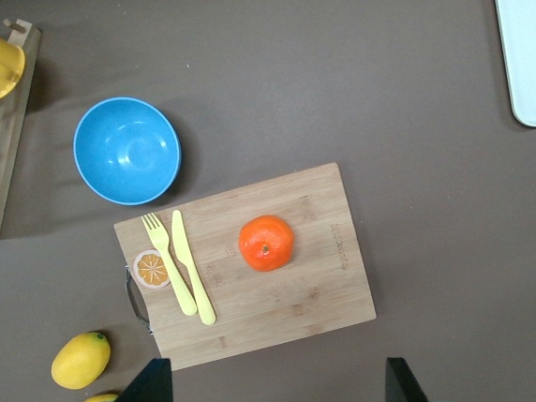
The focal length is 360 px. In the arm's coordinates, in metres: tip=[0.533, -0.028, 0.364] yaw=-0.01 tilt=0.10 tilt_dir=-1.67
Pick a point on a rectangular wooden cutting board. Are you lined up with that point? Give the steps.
Rectangular wooden cutting board: pixel (317, 294)
Where the gripper would land: (297, 224)
Offset right in the picture: about 0.026 m
Offset up in the picture: about -0.104 m
Picture right, in the arm's axes = (cos(yaw), sin(yaw)) = (cos(-0.01), sin(-0.01)) = (1.000, -0.010)
Picture up, in the arm's axes = (-sin(yaw), cos(yaw)) = (0.010, 1.000)
Move = offset right * picture right + offset up * picture up = 0.026 * (1.000, -0.010) + (-0.104) * (0.010, 1.000) = (0.025, -0.104) m
Target = tip + move = (0.533, -0.028) + (0.025, -0.104) = (0.558, -0.132) m
Length of the move = sqrt(0.025^2 + (-0.104)^2) = 0.107 m
Lined up (within 0.02 m)? 0.107 >= 0.02, so no
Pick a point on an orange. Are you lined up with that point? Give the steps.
Orange: pixel (265, 243)
Where the gripper would land: (297, 224)
Offset right in the picture: about -0.040 m
Offset up in the picture: about -0.013 m
Picture right, in the arm's axes = (cos(yaw), sin(yaw)) = (cos(-0.01), sin(-0.01)) = (1.000, -0.010)
Picture up, in the arm's axes = (-sin(yaw), cos(yaw)) = (0.010, 1.000)
Move = offset right * picture right + offset up * picture up = -0.040 * (1.000, -0.010) + (-0.013) * (0.010, 1.000) = (-0.040, -0.013) m
Target = tip + move = (0.533, -0.028) + (-0.040, -0.013) = (0.493, -0.041) m
Length of the move = sqrt((-0.040)^2 + (-0.013)^2) = 0.042 m
Lined up (within 0.02 m)? 0.042 >= 0.02, so no
